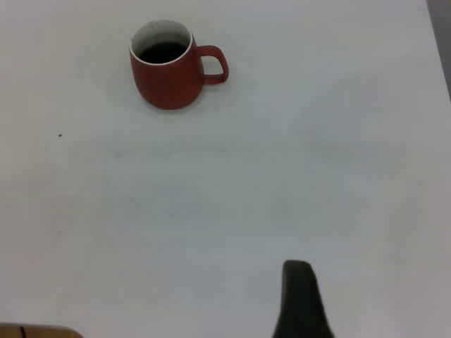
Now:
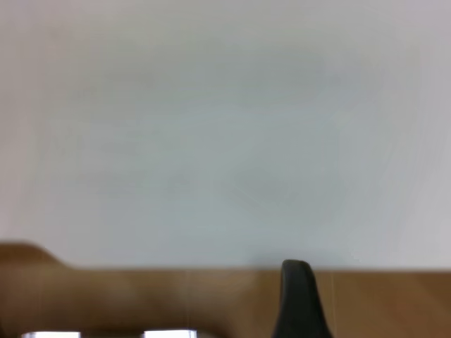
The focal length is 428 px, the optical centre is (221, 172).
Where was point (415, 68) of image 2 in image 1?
[415, 187]
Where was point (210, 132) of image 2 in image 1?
[234, 235]
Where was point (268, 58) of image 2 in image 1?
[285, 175]
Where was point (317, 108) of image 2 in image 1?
[330, 217]
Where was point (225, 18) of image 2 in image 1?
[249, 144]
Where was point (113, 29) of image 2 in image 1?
[157, 150]
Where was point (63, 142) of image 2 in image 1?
[104, 240]
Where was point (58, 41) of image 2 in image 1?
[111, 158]
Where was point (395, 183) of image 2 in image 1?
[408, 288]
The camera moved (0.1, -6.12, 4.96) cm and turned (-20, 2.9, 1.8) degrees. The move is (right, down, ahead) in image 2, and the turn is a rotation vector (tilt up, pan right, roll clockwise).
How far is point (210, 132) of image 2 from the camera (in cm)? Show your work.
Match in image 1: (234, 235)
Lens distortion: small
Corrected for the turn = (234, 235) rotated by (20, -2.9, -1.8) degrees = (212, 84)
Parallax in y = 84 - 132 = -48 px
Pixels from centre = 84 - 172 = -88 px
Depth = (focal length * move down - pixels from centre * move ahead) / parallax = (428 * (-6.12) - (-88) * 4.96) / (-48) = (-2619.36 - (-436.48)) / (-48) = -2182.88 / (-48) = 45.5 cm
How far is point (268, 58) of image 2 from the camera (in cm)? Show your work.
Match in image 1: (285, 175)
Lens distortion: small
Corrected for the turn = (285, 175) rotated by (20, -2.9, -1.8) degrees = (264, 18)
Parallax in y = 18 - 58 = -40 px
Pixels from centre = 18 - 172 = -154 px
Depth = (focal length * move down - pixels from centre * move ahead) / parallax = (428 * (-6.12) - (-154) * 4.96) / (-40) = (-2619.36 - (-763.84)) / (-40) = -1855.52 / (-40) = 46.4 cm
